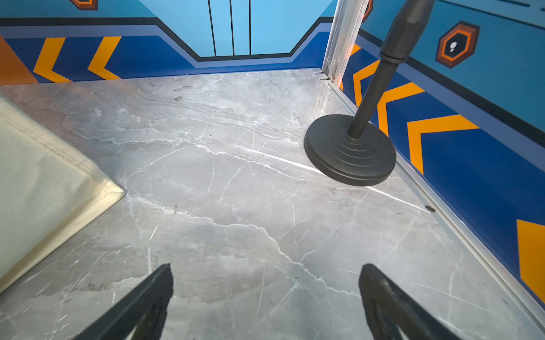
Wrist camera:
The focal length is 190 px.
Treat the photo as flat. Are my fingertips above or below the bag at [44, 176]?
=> Below
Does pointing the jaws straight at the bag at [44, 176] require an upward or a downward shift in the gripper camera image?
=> Up
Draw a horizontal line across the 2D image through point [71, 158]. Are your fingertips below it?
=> Yes
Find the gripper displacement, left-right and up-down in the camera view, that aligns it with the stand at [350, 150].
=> Right: 10 centimetres, up: 0 centimetres
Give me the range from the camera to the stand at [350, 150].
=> 23 centimetres
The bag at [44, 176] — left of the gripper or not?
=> Yes
